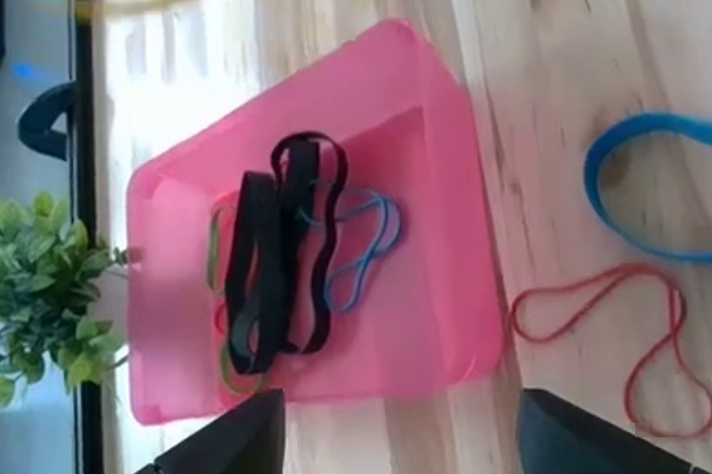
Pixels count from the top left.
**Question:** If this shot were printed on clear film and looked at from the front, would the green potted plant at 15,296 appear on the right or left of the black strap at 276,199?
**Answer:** left

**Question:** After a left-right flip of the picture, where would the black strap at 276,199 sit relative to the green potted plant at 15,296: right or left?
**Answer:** left

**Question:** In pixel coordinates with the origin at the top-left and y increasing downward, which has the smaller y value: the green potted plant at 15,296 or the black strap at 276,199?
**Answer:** the black strap

